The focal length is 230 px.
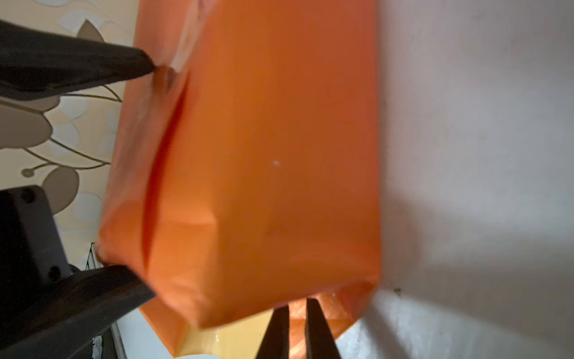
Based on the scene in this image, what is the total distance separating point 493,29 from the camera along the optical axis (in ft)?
0.257

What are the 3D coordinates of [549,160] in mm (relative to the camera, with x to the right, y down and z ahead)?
(77, -5, 64)

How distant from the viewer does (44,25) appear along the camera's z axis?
47.6 centimetres

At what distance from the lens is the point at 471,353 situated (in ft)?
0.237

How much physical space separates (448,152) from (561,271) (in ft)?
0.141

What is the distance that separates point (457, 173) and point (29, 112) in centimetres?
70.6

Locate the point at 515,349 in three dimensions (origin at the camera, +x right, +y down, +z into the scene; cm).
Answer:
(6.7, 4.7, 6.5)

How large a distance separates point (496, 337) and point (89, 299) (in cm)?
15.3

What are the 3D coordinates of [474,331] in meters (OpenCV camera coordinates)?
(0.061, 0.046, 0.072)

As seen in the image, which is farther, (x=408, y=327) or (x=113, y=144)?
(x=113, y=144)

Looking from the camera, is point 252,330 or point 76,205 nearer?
point 252,330

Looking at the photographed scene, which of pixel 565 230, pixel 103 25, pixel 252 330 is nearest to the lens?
pixel 565 230

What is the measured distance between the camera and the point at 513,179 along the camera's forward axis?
0.226ft

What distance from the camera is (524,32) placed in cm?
7.2

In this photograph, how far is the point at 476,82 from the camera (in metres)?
0.079

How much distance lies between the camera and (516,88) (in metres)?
0.071

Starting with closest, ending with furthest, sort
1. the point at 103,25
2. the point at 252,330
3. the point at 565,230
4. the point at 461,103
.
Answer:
the point at 565,230 < the point at 461,103 < the point at 252,330 < the point at 103,25

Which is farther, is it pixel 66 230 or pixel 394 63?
pixel 66 230

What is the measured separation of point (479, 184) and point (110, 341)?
0.455 metres

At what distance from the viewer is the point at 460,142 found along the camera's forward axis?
0.262 feet

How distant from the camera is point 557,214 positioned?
62 millimetres

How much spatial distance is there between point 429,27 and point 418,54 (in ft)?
0.036
